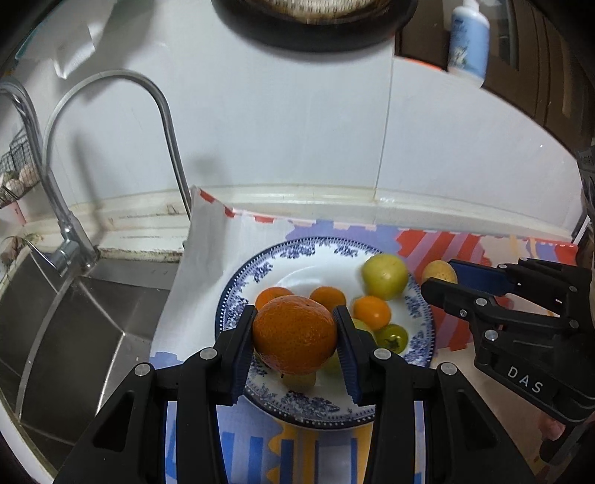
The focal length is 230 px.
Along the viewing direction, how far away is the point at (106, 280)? The depth is 27.6 cm.
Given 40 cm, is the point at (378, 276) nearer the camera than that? Yes.
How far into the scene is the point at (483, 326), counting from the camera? 7.6 cm from the camera.
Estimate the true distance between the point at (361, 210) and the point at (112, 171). About 41.1 cm.
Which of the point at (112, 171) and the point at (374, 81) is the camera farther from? The point at (112, 171) lies farther out.
